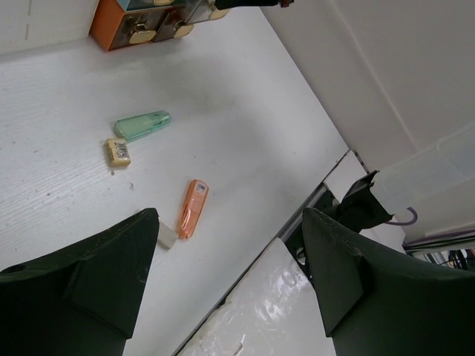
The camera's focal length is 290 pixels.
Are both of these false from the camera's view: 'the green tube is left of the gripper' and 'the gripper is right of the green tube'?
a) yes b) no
b
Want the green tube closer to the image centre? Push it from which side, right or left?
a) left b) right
a
